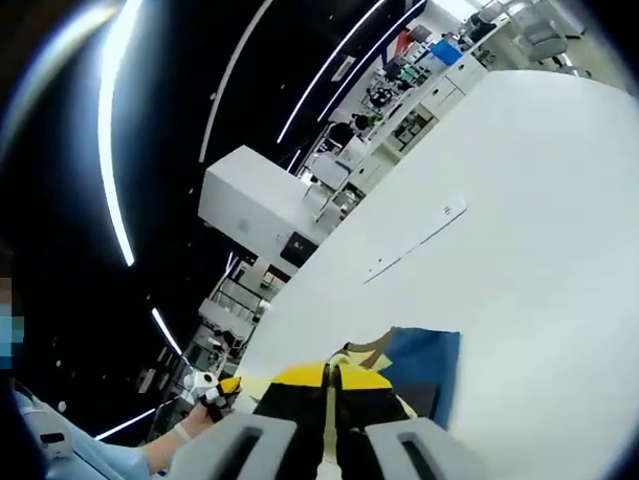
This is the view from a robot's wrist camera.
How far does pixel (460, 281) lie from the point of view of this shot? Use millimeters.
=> 244 mm
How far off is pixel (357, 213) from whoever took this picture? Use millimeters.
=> 960 mm
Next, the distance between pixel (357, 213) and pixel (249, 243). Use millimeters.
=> 2692 mm
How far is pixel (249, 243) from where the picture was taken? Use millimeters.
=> 3337 mm
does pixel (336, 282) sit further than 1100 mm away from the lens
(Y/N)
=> N
